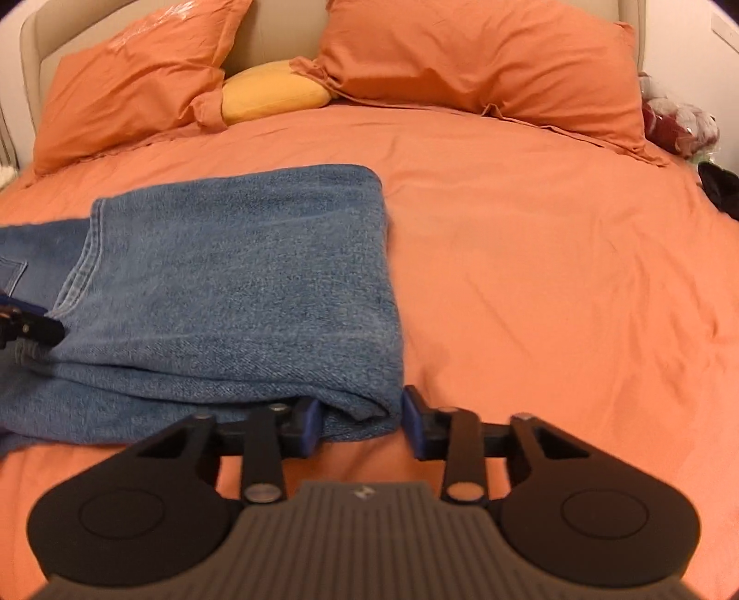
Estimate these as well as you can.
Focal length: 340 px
Query: Point to a bed, then give the depth in cm.
Result: <554, 276>, 21.5 cm
Query: Where in the image can you see the yellow cushion?
Result: <273, 90>
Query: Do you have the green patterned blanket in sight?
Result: no
Query: Do you have the headboard in sight?
Result: yes
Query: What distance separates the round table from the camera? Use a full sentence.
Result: No round table in view, so I can't say.
